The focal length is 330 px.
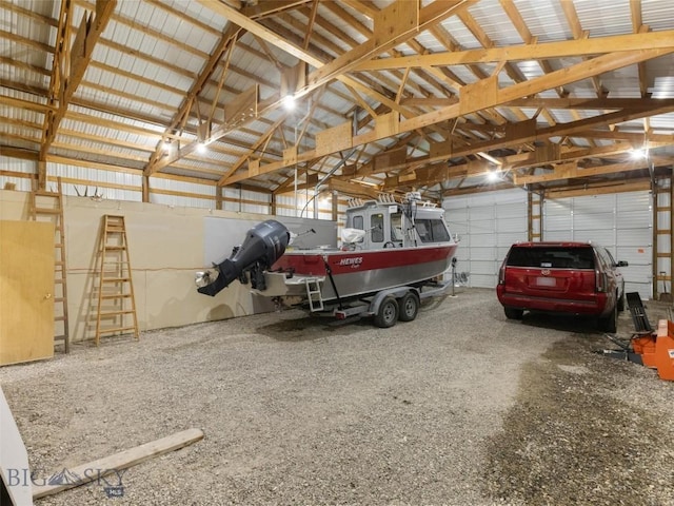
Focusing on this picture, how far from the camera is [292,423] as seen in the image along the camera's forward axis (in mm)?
2678

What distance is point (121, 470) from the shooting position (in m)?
2.10

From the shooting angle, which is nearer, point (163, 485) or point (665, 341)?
point (163, 485)

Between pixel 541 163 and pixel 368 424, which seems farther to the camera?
pixel 541 163

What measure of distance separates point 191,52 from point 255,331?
18.8 feet

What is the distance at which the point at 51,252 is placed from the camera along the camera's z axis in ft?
14.3

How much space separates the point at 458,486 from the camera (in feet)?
6.36

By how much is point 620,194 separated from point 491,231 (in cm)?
411

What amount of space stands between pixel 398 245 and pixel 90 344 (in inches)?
221

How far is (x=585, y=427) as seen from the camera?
2.59 metres

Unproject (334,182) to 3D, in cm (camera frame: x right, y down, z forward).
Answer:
(-8, -225, 1045)

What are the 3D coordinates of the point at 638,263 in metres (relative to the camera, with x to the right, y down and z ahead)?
(9.53, 0.32, 10.29)

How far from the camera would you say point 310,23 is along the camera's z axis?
4840 mm

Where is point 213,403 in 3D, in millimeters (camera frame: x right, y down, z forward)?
(-1166, 1414, 3068)

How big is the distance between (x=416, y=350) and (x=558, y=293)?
260 centimetres

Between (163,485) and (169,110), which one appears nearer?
(163,485)

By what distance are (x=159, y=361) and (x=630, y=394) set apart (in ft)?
17.5

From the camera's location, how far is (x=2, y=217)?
469 cm

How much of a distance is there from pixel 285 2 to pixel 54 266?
462 centimetres

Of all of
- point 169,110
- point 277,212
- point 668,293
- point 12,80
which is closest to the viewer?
point 12,80

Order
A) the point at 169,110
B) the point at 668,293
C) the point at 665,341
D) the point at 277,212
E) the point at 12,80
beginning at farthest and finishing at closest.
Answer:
the point at 277,212
the point at 668,293
the point at 169,110
the point at 12,80
the point at 665,341

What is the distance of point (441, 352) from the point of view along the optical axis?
14.8 ft

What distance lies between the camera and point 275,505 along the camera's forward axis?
1800mm
